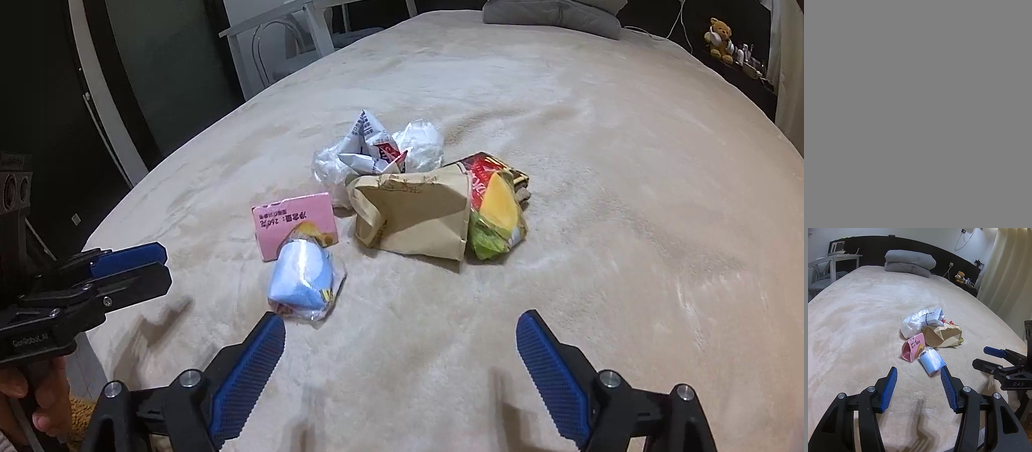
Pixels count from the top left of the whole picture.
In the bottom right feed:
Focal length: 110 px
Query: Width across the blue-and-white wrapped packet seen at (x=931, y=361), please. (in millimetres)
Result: ~40 mm.
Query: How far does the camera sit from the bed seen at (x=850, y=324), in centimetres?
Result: ~22.7 cm.
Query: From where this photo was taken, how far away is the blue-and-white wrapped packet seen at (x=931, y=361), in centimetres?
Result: ~19.4 cm.
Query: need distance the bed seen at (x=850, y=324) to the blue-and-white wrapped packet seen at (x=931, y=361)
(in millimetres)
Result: ~217 mm.
